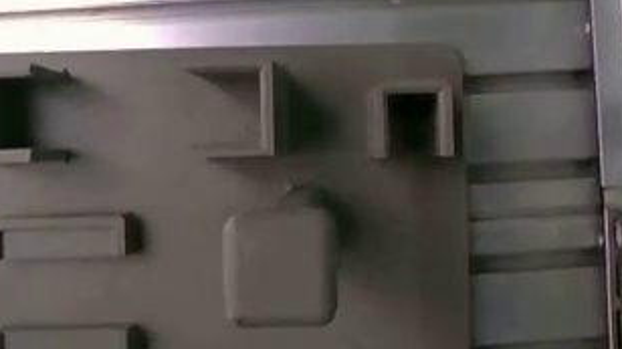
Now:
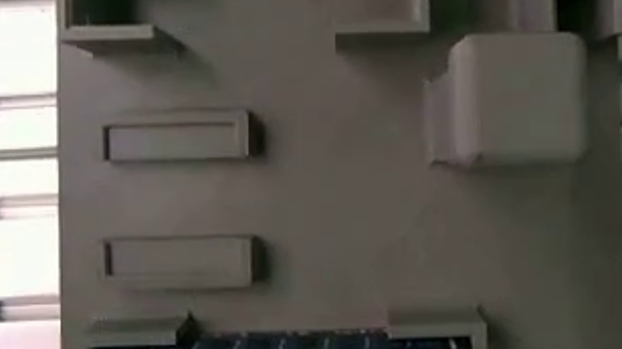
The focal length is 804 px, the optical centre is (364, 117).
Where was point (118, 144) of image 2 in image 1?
[10, 245]
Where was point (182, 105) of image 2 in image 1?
[70, 208]
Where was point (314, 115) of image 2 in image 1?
[187, 217]
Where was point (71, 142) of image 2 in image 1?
out of view
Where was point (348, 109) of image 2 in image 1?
[218, 212]
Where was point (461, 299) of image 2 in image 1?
out of view
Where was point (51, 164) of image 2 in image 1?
out of view
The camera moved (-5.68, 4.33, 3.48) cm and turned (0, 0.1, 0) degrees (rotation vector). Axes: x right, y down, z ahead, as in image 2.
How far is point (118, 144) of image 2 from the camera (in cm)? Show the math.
In image 1: (10, 245)
Lens distortion: small
With the camera's turn undone = (10, 245) rotated by (0, -0.1, 0) degrees = (8, 245)
Shift in x = 8 - 118 = -110 px
Pixels from centre = 8 - 364 = -356 px
Depth = (focal length * move right - pixels from centre * move ahead) / shift = (804 * (-5.68) - (-356) * 3.48) / (-110) = (-4566.72 - (-1238.88)) / (-110) = -3327.84 / (-110) = 30.3 cm
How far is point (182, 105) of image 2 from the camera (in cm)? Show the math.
In image 1: (70, 208)
Lens distortion: small
With the camera's turn undone = (70, 208) rotated by (0, -0.1, 0) degrees = (68, 208)
Shift in x = 68 - 182 = -114 px
Pixels from centre = 68 - 364 = -296 px
Depth = (focal length * move right - pixels from centre * move ahead) / shift = (804 * (-5.68) - (-296) * 3.48) / (-114) = (-4566.72 - (-1030.08)) / (-114) = -3536.64 / (-114) = 31.0 cm
